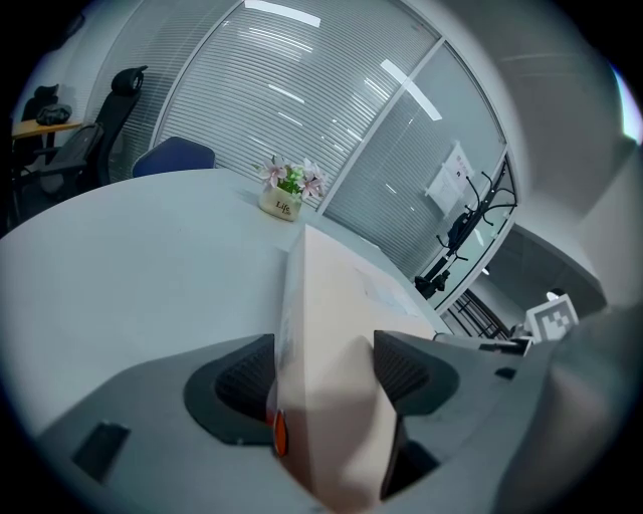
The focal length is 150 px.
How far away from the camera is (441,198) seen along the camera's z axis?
845mm

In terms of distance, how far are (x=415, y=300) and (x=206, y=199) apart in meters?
0.680

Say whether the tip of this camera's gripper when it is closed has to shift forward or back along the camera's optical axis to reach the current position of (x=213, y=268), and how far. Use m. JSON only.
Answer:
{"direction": "forward", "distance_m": 0.043}

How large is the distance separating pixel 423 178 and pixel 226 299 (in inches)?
43.82

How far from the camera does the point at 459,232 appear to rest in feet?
2.385

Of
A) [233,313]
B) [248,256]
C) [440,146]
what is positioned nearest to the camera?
[233,313]

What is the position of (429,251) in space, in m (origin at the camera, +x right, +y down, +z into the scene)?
(0.876, -0.043, 1.083)

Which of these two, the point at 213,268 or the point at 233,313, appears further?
the point at 213,268

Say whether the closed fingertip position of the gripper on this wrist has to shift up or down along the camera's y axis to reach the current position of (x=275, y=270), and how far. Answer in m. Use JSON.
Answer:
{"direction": "up", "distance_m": 0.033}

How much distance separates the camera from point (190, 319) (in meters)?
0.096

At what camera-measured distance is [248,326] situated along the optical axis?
0.125 m

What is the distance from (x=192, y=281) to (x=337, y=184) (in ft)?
2.490

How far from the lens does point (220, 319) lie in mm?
114

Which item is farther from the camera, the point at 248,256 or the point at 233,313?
the point at 248,256

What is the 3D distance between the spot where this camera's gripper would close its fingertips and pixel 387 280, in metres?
0.111

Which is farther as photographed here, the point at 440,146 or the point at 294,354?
the point at 440,146

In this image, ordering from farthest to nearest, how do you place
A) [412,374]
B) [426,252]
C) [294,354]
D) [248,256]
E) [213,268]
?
[426,252]
[248,256]
[213,268]
[294,354]
[412,374]

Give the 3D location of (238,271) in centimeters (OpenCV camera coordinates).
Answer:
(-10.4, 1.9, 17.3)

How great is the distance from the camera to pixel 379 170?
2.428ft

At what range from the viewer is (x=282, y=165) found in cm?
31.8

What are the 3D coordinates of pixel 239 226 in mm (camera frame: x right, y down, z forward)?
(-154, -57, 258)

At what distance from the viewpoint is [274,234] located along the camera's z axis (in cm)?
30.9

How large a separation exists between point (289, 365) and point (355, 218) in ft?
2.873

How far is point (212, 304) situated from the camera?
12.0 cm

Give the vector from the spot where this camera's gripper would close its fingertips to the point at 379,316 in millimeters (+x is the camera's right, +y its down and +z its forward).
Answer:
(42, 0, 13)

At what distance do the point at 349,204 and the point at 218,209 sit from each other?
696mm

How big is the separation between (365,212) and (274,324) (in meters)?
0.848
